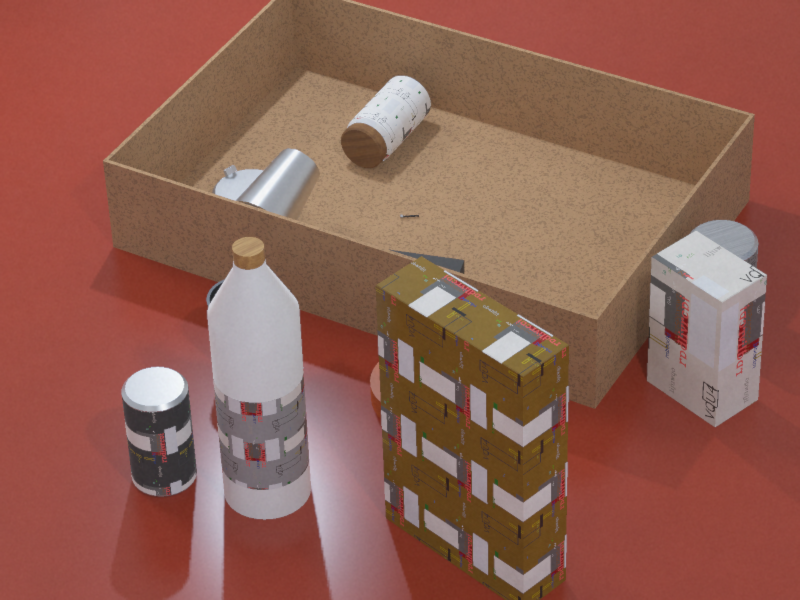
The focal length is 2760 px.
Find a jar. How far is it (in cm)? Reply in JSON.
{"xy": [385, 122], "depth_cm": 316.9}
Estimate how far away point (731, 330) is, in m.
2.764
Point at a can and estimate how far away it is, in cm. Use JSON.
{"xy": [159, 431], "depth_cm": 271.6}
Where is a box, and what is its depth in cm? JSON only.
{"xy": [706, 328], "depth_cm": 276.8}
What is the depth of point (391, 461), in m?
2.683
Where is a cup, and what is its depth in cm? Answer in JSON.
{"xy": [283, 184], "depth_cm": 302.9}
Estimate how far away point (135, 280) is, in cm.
304.8
